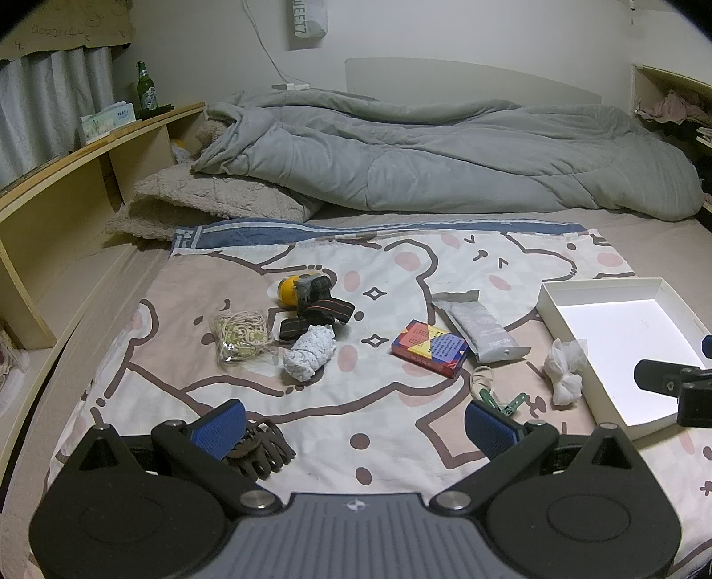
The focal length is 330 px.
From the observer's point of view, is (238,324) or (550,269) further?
(550,269)

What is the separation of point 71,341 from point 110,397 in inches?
9.57

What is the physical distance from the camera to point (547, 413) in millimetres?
344

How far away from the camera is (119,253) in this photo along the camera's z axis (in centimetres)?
65.4

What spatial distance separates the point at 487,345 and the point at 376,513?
38.9cm

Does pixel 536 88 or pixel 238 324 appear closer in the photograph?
pixel 238 324

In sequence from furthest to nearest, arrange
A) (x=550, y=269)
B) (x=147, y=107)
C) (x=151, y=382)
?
(x=147, y=107)
(x=550, y=269)
(x=151, y=382)

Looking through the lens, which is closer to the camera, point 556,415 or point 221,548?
point 221,548

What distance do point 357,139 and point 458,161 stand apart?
0.28 meters

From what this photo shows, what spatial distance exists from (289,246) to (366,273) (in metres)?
0.18

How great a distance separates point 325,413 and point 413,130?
86.2cm

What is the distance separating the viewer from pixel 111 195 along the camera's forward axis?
2.822 ft

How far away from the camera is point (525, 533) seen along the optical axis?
4.6cm

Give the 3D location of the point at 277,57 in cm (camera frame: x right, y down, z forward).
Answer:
(-29.5, -101.4, 93.3)

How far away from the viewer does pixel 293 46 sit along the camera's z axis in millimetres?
910

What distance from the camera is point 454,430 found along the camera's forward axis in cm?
34.0

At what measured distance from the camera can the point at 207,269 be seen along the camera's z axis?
59.0cm

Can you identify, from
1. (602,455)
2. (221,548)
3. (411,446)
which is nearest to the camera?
(221,548)

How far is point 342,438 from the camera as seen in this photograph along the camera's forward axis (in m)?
0.35

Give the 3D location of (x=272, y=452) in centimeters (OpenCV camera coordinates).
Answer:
(-8.1, 12.6, 30.5)

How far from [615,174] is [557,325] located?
0.79 m

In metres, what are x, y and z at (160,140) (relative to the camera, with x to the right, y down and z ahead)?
(-0.618, -0.587, 0.805)

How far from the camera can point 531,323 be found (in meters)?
0.47
